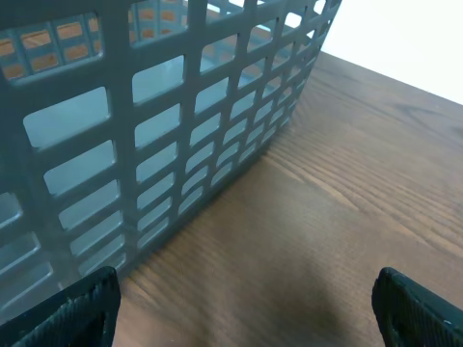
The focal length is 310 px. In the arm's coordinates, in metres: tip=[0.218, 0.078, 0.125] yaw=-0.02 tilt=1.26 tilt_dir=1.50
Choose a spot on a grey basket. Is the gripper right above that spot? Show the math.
Grey basket: at (114, 102)
Spot straight below the gripper: below the picture
Error right in the picture: about -0.050 m
Error up in the picture: about 0.048 m
Picture right, in the arm's axes = (cos(yaw), sin(yaw)) = (cos(-0.02), sin(-0.02)) = (1.000, -0.020)
Picture up, in the arm's axes = (-sin(yaw), cos(yaw)) = (0.020, 1.000)
Move = error right * picture right + error up * picture up = -0.050 * (1.000, -0.020) + 0.048 * (0.020, 1.000) = (-0.049, 0.049) m
Target = tip + move = (0.218, 0.078) + (-0.049, 0.049) = (0.169, 0.127) m
Length of the move = sqrt((-0.049)^2 + 0.049^2) = 0.069 m
Lined up (within 0.02 m)? 0.069 >= 0.02, so no
